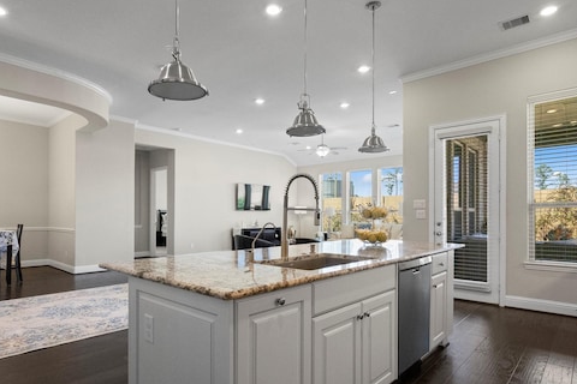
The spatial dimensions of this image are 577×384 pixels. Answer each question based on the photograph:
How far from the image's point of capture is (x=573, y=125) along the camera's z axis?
4129 mm

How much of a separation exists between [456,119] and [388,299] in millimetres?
3444

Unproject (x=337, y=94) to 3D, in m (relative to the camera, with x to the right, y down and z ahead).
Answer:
(0.76, -1.55, 5.82)

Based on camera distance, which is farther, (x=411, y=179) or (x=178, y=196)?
(x=178, y=196)

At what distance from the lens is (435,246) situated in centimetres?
314

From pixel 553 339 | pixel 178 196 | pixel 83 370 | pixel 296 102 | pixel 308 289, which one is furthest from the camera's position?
pixel 178 196

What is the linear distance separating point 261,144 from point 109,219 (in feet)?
15.2

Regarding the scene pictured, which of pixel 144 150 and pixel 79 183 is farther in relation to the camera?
pixel 144 150

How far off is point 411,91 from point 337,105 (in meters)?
1.50

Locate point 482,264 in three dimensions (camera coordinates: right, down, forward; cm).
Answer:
(240, 92, 452)

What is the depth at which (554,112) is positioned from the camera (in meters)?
4.24

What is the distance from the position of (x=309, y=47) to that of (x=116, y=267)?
11.1 ft

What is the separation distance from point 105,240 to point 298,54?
5.05 metres

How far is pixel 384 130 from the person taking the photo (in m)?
8.30

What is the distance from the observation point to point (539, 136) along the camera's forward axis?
4321 millimetres

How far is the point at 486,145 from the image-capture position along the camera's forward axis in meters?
4.59

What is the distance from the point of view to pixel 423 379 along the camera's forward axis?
8.01ft

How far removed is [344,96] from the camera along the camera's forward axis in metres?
5.94

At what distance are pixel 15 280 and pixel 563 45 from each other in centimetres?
836

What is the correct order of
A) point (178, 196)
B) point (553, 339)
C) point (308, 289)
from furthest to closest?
point (178, 196) > point (553, 339) > point (308, 289)

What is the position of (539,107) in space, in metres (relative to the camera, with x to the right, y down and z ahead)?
(2.88, -0.97, 4.33)

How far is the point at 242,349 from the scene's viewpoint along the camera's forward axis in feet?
4.07

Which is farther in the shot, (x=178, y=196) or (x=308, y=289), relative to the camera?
(x=178, y=196)
